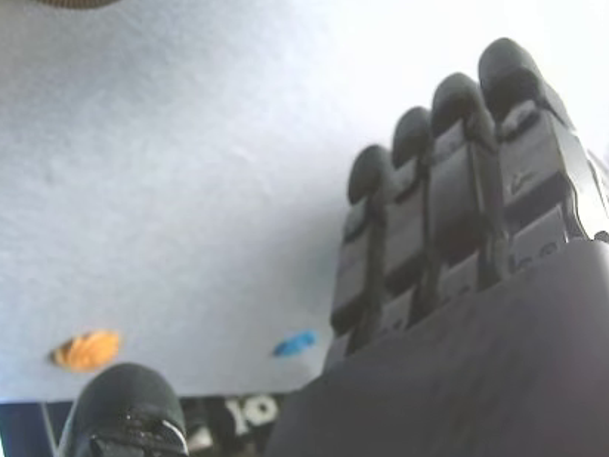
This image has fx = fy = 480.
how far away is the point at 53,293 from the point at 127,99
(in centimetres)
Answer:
14.9 cm
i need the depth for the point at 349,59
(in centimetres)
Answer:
24.8 cm
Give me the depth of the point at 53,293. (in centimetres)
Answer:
31.0 cm
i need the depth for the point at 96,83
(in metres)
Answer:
0.206 m
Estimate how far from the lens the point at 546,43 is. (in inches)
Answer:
12.1 in
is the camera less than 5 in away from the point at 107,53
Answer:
no
